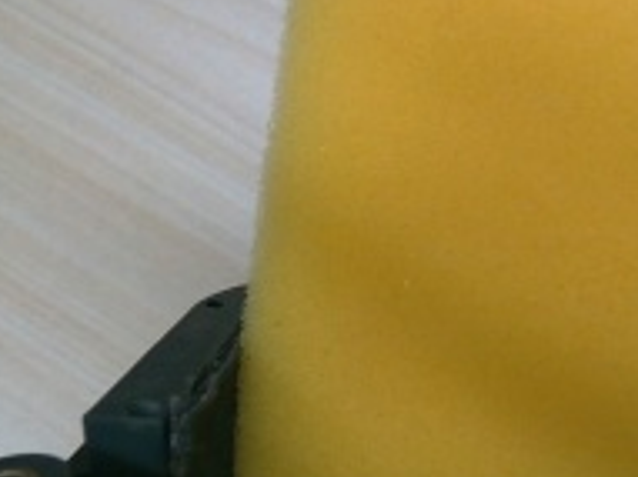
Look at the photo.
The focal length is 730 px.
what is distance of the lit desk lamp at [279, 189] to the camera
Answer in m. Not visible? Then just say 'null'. null
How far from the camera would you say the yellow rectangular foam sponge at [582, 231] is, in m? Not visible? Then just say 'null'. 0.074
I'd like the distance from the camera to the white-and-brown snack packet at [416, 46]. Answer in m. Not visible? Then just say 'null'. null
